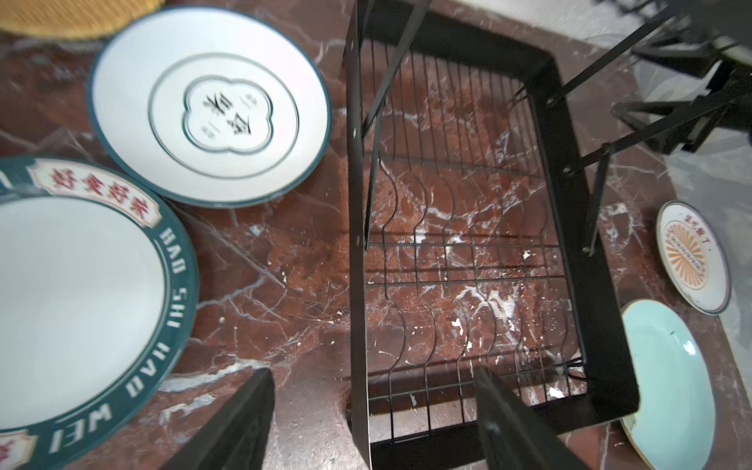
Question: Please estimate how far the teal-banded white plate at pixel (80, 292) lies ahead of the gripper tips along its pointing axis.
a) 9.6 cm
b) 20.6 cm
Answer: a) 9.6 cm

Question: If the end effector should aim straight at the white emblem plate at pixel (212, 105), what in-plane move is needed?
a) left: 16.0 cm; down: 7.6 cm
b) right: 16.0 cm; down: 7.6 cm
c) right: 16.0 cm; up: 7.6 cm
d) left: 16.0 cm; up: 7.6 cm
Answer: d) left: 16.0 cm; up: 7.6 cm

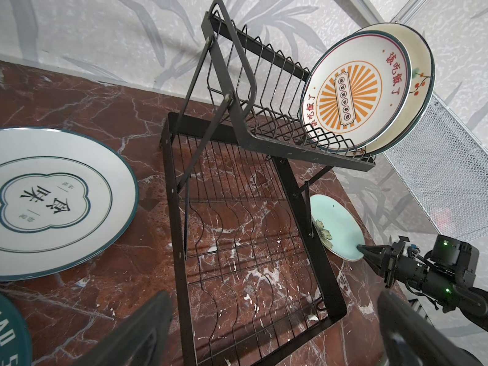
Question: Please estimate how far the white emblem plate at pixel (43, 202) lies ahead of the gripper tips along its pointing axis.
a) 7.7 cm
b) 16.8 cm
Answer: b) 16.8 cm

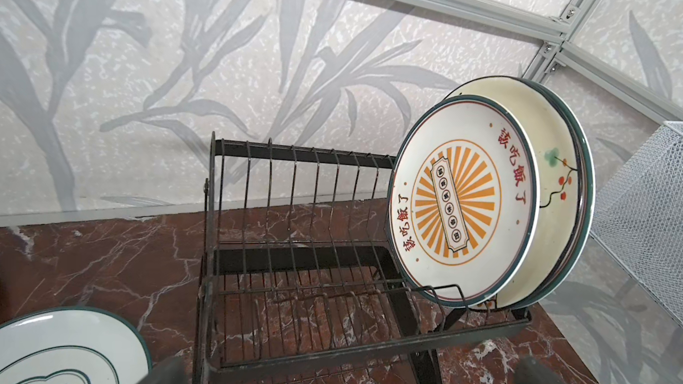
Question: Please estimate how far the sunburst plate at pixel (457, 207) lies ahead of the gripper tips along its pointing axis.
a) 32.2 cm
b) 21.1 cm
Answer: b) 21.1 cm

